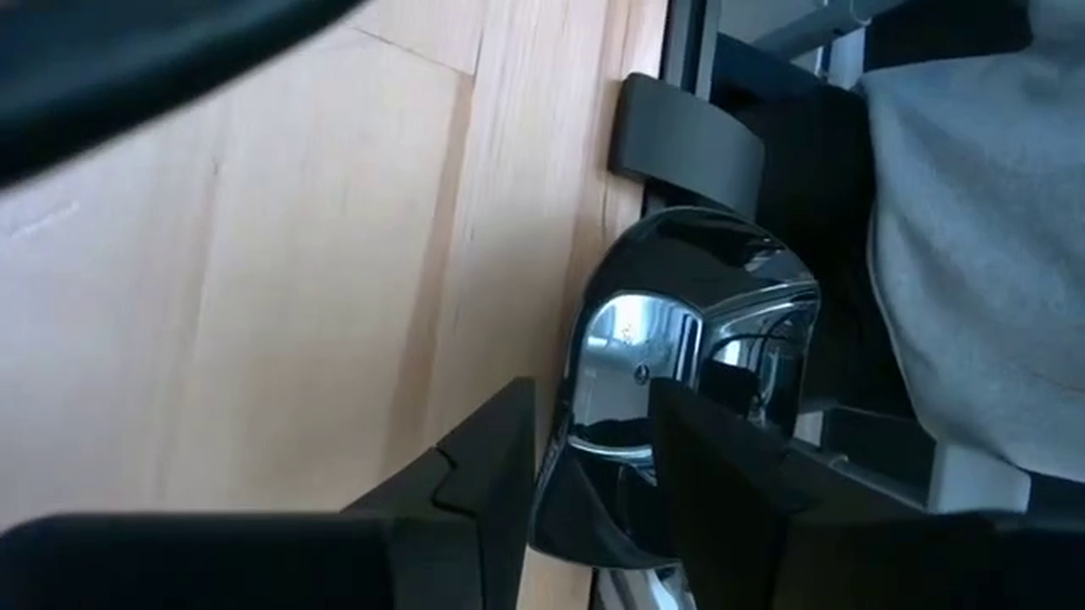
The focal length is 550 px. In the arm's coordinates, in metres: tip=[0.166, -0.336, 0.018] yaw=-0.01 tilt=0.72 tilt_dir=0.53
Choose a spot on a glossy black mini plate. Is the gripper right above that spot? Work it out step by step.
Glossy black mini plate: pixel (678, 346)
Spot straight below the gripper: (583, 403)
Gap right in the image ≈ 0.023 m
Gap up in the image ≈ 0.010 m
Image right, in the arm's axes = (cos(yaw), sin(yaw)) = (cos(-0.01), sin(-0.01)) = (1.000, -0.010)
Image up, in the arm's axes = (-sin(yaw), cos(yaw)) = (0.010, 1.000)
Move = gap right × image right + gap up × image up = 0.023 × (1.000, -0.010) + 0.010 × (0.010, 1.000) = (0.023, 0.010) m
New position = tip + move = (0.166, -0.336) + (0.023, 0.010) = (0.189, -0.326) m
Length of the move = √(0.023² + 0.010²) = 0.025 m
Lined up (within 0.02 m)? 0.025 ≥ 0.02, so no
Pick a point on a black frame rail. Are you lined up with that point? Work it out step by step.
Black frame rail: pixel (685, 41)
Spot straight below the gripper: (583, 403)
Gap right in the image ≈ 0.056 m
Gap up in the image ≈ 0.097 m
Image right, in the arm's axes = (cos(yaw), sin(yaw)) = (cos(-0.01), sin(-0.01)) = (1.000, -0.010)
Image up, in the arm's axes = (-sin(yaw), cos(yaw)) = (0.010, 1.000)
Move = gap right × image right + gap up × image up = 0.056 × (1.000, -0.010) + 0.097 × (0.010, 1.000) = (0.057, 0.096) m
New position = tip + move = (0.166, -0.336) + (0.057, 0.096) = (0.223, -0.240) m
Length of the move = √(0.057² + 0.096²) = 0.112 m
Lined up (within 0.02 m)? 0.112 ≥ 0.02, so no
